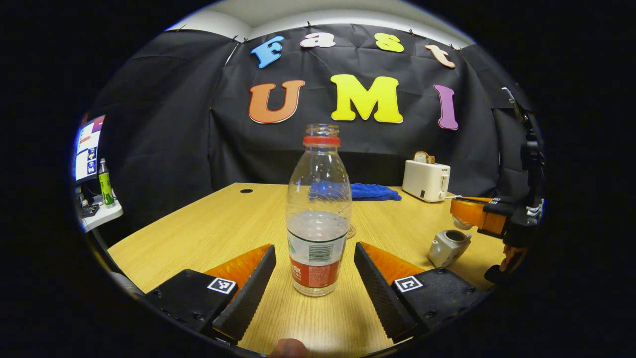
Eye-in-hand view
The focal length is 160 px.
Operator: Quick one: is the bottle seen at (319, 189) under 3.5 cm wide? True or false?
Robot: False.
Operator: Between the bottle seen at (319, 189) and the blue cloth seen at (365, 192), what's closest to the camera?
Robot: The bottle.
